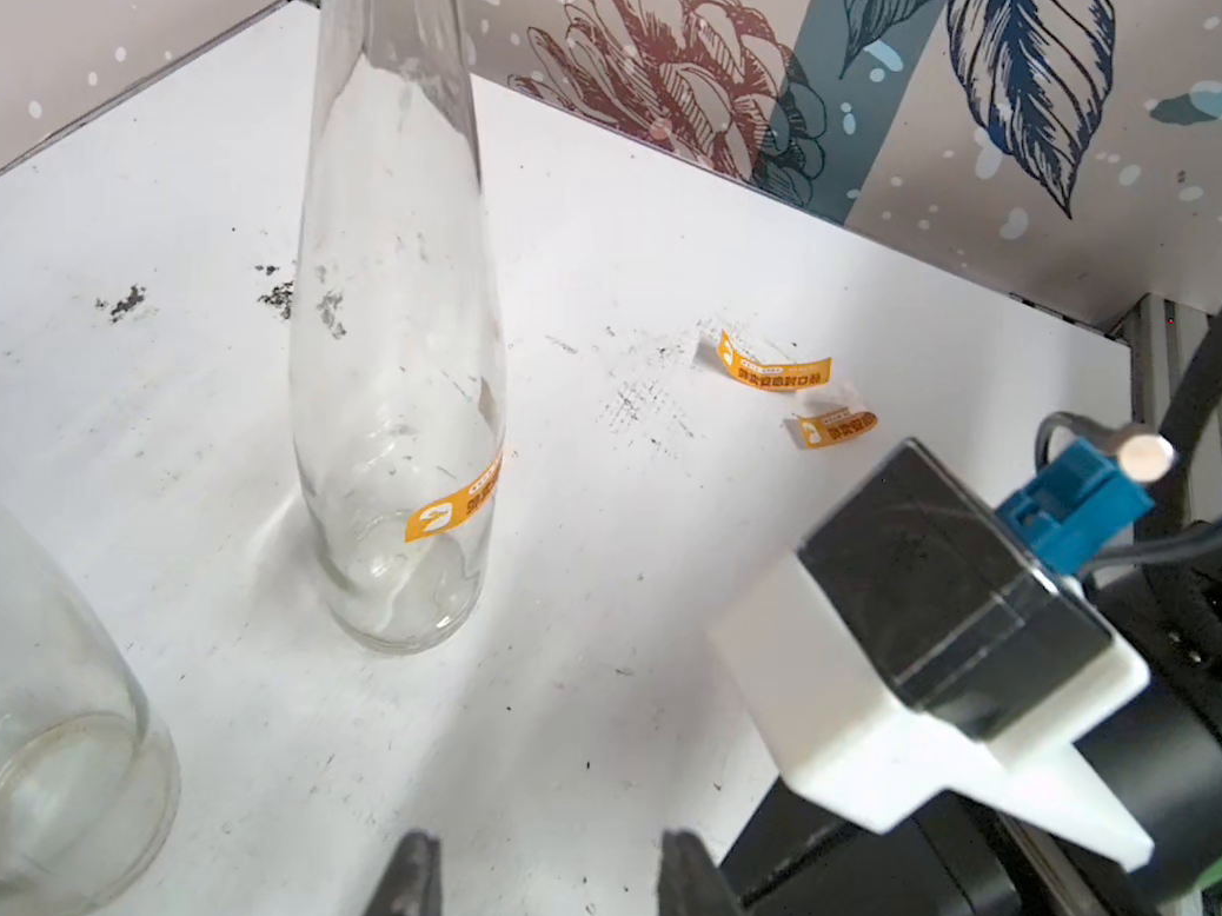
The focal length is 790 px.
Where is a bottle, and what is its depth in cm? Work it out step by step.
Position in the image: (399, 340)
Edges: (306, 188), (480, 188)
Apparent span = 480 − 306 = 174 px
Physical span ≈ 4.5 cm
Depth = focal length × physical span ÷ apparent span = 790 × 4.5 ÷ 174 = 20.4 cm
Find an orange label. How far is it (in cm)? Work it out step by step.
Position in the image: (438, 517)
Edges: (406, 542), (499, 474)
Apparent span = √((499 − 406)² + (542 − 474)²) = 115 px
Physical span ≈ 3.9 cm
Depth = focal length × physical span ÷ apparent span = 790 × 3.9 ÷ 115 = 26.8 cm
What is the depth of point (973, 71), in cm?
54.2
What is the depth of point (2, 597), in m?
0.166
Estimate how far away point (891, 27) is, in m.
0.547
